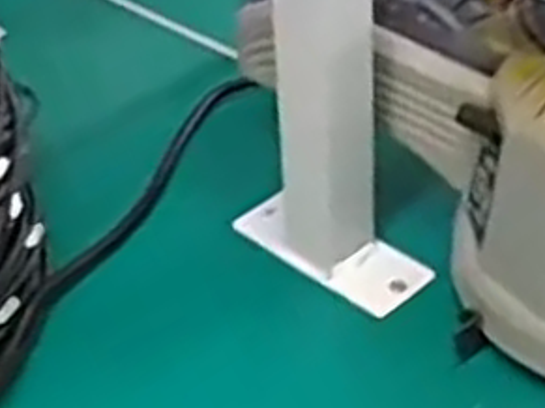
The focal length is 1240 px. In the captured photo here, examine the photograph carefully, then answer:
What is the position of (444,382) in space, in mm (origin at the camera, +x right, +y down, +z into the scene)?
(73, 76, 526)

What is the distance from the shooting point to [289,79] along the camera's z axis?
1.749 feet

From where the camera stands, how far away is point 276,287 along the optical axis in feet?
1.92

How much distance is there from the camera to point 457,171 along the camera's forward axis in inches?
21.97

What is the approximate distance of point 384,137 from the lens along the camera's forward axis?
1.884ft

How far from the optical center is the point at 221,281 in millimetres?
595

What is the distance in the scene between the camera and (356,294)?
22.48 inches

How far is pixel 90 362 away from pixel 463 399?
166mm

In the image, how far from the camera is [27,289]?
0.58m

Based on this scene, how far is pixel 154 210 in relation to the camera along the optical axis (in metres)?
0.62

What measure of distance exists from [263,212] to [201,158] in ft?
0.13

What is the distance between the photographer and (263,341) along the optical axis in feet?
1.86

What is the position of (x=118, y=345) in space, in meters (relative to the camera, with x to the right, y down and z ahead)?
(-0.067, 0.062, 0.576)

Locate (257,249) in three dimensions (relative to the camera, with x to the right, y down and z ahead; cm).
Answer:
(-0.6, 2.2, 60.2)

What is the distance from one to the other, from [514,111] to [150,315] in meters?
0.20

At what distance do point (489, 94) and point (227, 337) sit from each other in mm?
164
